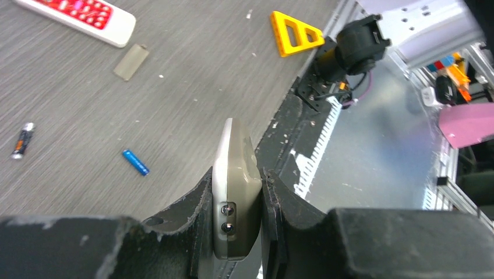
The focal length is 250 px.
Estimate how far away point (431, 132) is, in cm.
74.4
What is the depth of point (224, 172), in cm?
10.2
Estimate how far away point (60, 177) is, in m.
0.295
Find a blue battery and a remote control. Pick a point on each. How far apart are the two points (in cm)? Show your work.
Blue battery: pixel (131, 157), depth ≈ 33.1 cm
Remote control: pixel (93, 17), depth ≈ 33.9 cm
Gap in the image plane ≈ 19.9 cm
Depth gap = 33.9 − 33.1 = 0.8 cm
Distance = √(gap in the image plane² + depth gap²) = √(19.9² + 0.8²) = 19.9 cm
